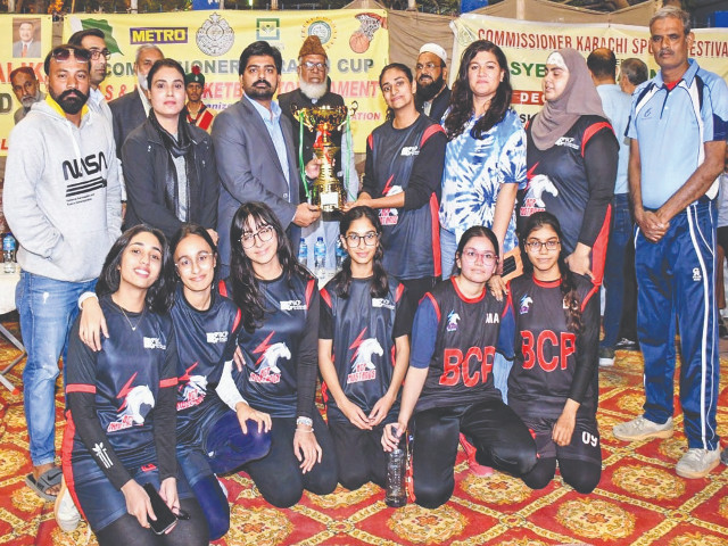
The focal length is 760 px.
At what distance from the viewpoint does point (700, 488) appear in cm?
358

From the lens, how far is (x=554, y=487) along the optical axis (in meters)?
3.63

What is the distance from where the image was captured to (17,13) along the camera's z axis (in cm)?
801

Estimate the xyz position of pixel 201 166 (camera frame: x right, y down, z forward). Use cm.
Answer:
(-81, -53, 382)

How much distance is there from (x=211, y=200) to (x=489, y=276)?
1.46 metres

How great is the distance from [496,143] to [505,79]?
345 millimetres

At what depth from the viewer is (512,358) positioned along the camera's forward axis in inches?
152

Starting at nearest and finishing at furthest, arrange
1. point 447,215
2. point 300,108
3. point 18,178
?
point 18,178
point 447,215
point 300,108

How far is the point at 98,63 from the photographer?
14.2 feet

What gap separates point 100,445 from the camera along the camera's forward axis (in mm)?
2816

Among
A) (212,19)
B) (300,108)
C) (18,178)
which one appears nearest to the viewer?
(18,178)

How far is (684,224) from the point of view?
3711mm

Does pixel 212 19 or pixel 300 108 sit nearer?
pixel 300 108

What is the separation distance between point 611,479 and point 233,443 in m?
1.83

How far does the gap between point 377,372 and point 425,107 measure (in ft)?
6.89

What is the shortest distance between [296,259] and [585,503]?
175 centimetres

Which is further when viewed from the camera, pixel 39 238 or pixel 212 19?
pixel 212 19

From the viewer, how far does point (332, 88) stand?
773 centimetres

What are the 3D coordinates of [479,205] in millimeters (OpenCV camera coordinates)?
(593, -348, 3904)

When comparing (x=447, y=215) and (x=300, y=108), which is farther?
(x=300, y=108)

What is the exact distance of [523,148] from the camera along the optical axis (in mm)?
3820

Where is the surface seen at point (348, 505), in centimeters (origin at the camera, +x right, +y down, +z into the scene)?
(-7, 106, 346)

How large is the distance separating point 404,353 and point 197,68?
4532 mm
